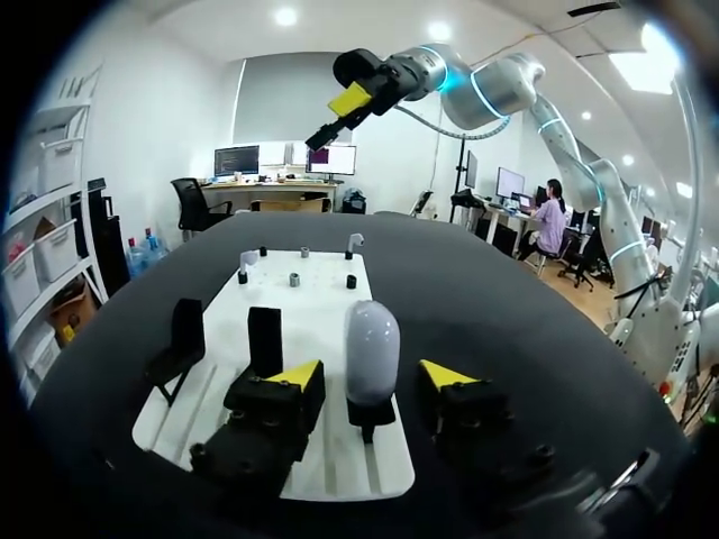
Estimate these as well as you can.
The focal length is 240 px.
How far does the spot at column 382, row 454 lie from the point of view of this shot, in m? About 0.093 m.
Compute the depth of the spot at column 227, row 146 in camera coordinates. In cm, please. I'd say 230.4 cm.
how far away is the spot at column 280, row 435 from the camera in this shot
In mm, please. 65 mm or so.
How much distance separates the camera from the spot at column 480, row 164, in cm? The camera is 258.1 cm from the spot at column 480, row 164.
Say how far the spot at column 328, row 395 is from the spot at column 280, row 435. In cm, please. It comes to 6.2 cm.
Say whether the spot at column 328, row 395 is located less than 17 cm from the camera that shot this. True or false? True
